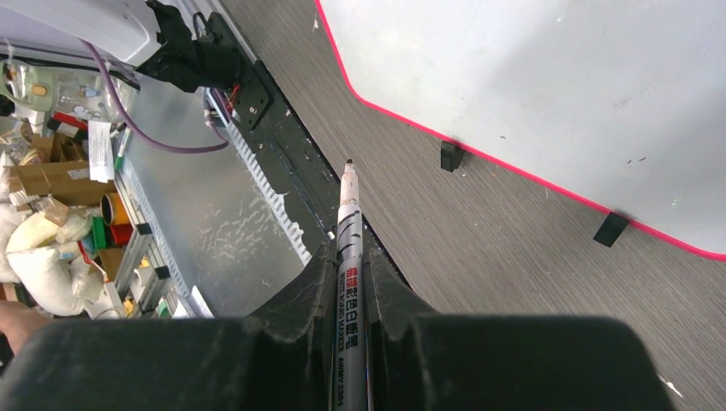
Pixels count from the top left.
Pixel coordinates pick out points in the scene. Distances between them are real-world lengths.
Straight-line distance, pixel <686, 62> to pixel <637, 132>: 5 cm.
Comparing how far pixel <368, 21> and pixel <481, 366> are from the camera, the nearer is pixel <481, 366>.
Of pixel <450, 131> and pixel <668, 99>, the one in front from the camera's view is pixel <668, 99>.
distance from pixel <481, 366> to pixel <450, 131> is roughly 32 cm
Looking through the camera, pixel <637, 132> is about 20 cm away.
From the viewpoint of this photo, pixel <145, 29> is 40 cm away.
